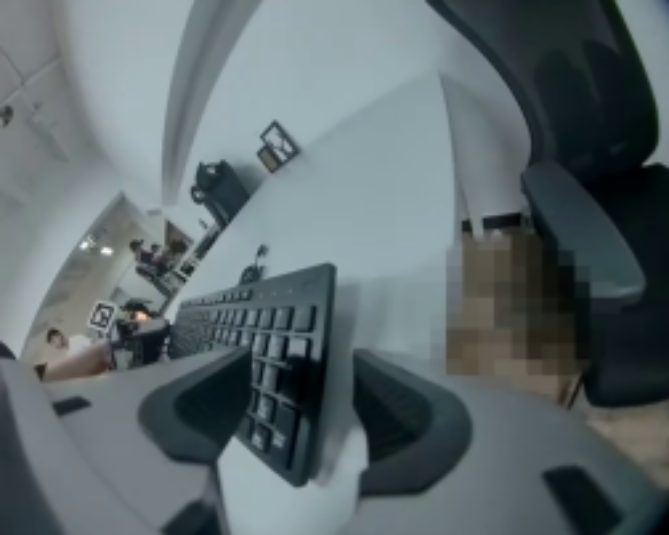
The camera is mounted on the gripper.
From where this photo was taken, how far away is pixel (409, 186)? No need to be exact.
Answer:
~174 mm
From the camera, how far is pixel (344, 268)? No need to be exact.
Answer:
~167 mm
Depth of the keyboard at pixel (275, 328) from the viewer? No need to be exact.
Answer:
~114 mm
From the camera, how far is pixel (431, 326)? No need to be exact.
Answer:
~99 mm
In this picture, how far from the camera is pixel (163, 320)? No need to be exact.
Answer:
~313 mm
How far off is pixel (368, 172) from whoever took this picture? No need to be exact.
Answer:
~242 mm
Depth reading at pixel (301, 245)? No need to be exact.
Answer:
~241 mm
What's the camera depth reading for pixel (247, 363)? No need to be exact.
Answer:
~86 mm
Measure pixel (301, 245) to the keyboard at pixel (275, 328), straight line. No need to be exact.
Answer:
~143 mm
